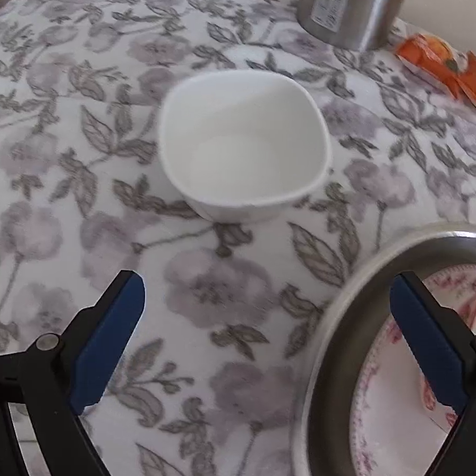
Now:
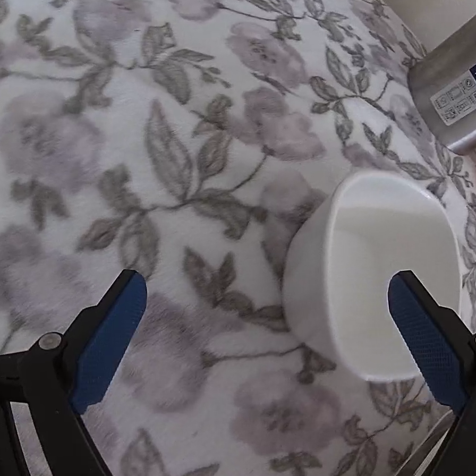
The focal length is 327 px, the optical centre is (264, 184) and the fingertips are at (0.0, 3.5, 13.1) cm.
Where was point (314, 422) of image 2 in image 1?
[245, 293]
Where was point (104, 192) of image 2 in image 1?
[62, 165]
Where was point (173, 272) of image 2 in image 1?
[107, 196]
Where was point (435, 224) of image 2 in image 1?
[285, 95]
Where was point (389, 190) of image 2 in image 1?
[227, 85]
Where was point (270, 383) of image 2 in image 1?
[192, 260]
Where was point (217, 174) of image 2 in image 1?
[129, 131]
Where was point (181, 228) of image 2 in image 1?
[109, 169]
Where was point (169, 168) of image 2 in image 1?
[98, 138]
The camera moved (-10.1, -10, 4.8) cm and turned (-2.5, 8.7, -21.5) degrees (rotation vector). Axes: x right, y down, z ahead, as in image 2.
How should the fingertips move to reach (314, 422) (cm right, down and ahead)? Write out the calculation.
Match in image 1: (245, 293)
Lens distortion: too large to triangulate
Depth by eye ~ 16.2 cm
Right of the camera ~ 3.1 cm
Down from the camera ~ 14.8 cm
Offset = (right, down, depth) - fingertips = (3.1, 14.8, 16.2) - (0.0, 3.5, 13.1) = (3.1, 11.3, 3.1) cm
Would the fingertips close on that exact spot? no
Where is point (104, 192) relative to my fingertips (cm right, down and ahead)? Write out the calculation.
Match in image 1: (62, 165)
Lens distortion: too large to triangulate
Depth by eye ~ 16.2 cm
Right of the camera ~ -8.7 cm
Down from the camera ~ 0.4 cm
Offset = (right, down, depth) - fingertips = (-8.7, 0.4, 16.2) - (0.0, 3.5, 13.1) = (-8.7, -3.1, 3.1) cm
Would the fingertips close on that exact spot? no
